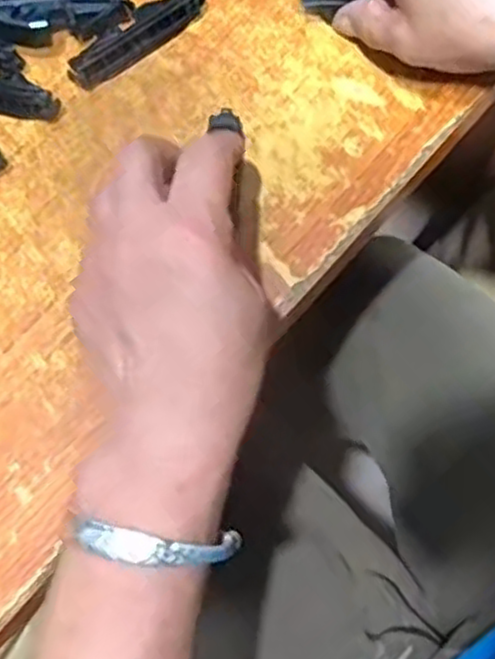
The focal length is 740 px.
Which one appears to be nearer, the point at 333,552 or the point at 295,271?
the point at 295,271

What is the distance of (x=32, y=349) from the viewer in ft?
1.192

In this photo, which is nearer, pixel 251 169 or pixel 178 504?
pixel 178 504

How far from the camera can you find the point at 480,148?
3.189 feet

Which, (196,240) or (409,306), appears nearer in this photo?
(196,240)

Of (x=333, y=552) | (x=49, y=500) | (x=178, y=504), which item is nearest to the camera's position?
(x=178, y=504)

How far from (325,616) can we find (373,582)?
0.060 m

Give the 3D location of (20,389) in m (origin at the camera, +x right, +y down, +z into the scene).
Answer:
(-0.107, 0.028, 0.359)

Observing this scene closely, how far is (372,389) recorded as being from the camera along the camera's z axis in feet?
1.705

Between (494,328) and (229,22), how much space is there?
27.1cm

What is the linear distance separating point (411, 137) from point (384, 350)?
19.0cm

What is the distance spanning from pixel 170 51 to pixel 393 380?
0.264 meters

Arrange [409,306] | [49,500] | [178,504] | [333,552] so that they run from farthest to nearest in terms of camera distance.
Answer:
[409,306] → [333,552] → [49,500] → [178,504]

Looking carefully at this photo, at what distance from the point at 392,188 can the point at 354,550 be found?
24.4 cm

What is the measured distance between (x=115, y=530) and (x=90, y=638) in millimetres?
36

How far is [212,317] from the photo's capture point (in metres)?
0.278

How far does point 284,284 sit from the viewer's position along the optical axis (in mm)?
357

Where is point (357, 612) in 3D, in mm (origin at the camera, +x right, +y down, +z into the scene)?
(63, 162, 434)

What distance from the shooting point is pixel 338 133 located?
0.371 metres

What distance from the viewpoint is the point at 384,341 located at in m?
0.519

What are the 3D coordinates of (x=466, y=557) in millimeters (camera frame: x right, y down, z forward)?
(138, 143, 470)

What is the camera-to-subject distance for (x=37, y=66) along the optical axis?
40.2 cm

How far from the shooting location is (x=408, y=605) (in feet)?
1.587
